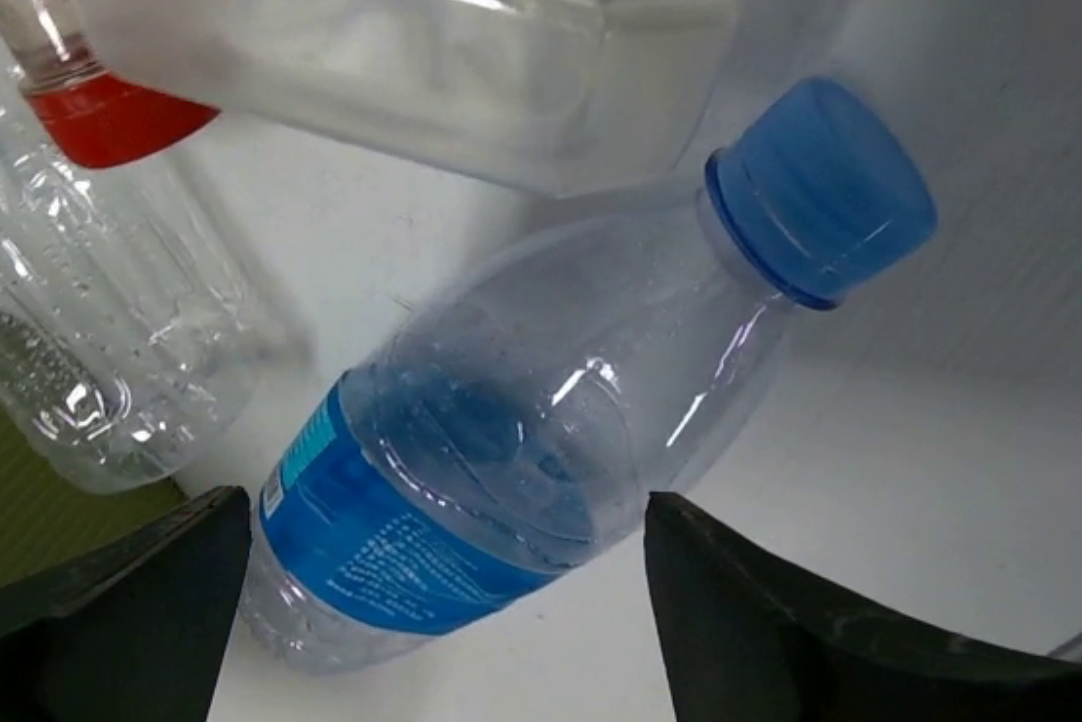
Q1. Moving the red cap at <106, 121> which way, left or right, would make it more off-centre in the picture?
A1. Left.

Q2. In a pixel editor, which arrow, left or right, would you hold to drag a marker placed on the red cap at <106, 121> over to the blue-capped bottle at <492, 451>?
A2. Right.

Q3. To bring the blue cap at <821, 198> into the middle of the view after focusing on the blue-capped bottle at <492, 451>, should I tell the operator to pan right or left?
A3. Right.

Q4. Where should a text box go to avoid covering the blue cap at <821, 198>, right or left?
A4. Left.

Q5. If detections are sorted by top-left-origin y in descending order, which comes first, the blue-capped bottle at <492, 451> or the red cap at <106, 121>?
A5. The blue-capped bottle.

